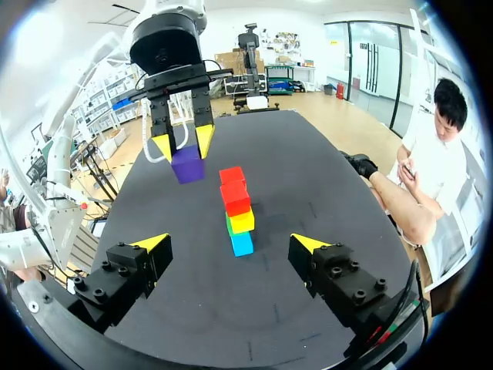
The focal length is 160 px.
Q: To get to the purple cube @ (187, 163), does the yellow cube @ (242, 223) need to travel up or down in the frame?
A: up
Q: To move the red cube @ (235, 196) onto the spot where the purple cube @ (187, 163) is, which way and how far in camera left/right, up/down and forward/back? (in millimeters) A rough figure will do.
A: left: 50; up: 36; back: 25
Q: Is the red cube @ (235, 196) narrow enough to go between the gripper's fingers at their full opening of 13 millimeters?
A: no
